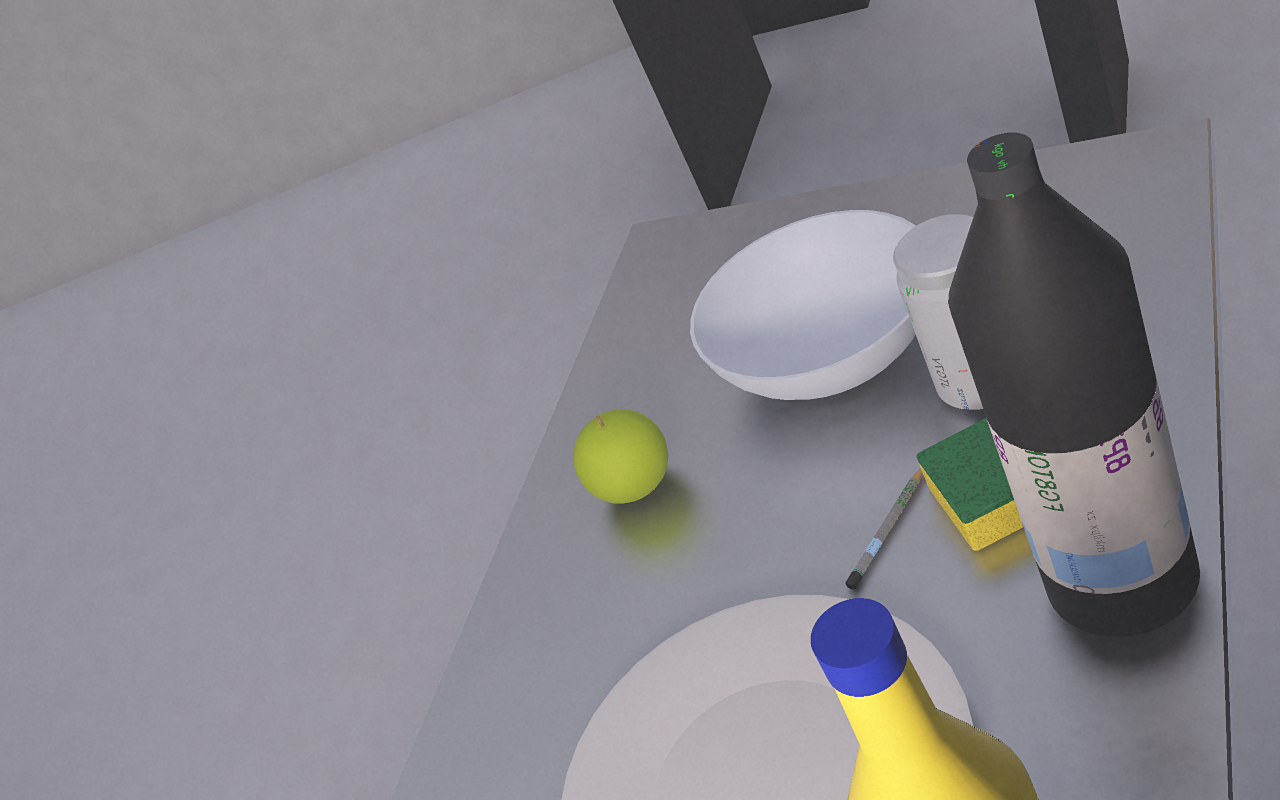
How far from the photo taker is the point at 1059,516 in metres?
0.730

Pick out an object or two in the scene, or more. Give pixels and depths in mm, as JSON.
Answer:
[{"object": "bottle", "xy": [1072, 399], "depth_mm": 668}, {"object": "pencil", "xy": [883, 531], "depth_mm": 906}]

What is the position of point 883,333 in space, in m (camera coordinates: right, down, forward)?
(0.187, -0.051, 1.056)

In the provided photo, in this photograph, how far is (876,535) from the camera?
2.971 ft

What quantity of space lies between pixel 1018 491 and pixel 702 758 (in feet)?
0.836

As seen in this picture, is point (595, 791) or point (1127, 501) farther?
point (595, 791)

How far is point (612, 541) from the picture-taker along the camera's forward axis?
1015 millimetres

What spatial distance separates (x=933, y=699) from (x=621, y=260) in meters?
0.617

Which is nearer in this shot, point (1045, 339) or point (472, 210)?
point (1045, 339)

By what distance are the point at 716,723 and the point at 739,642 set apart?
0.055 m

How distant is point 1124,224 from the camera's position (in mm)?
1042

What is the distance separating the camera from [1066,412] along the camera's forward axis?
26.54 inches

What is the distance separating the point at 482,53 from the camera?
3085 mm

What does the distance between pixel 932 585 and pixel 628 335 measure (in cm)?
42.2

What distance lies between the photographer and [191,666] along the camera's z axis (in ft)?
6.908

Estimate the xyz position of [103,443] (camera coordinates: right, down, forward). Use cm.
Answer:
(-106.9, 8.7, 273.4)

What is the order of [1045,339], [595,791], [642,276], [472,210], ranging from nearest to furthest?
1. [1045,339]
2. [595,791]
3. [642,276]
4. [472,210]

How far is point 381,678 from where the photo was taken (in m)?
1.916
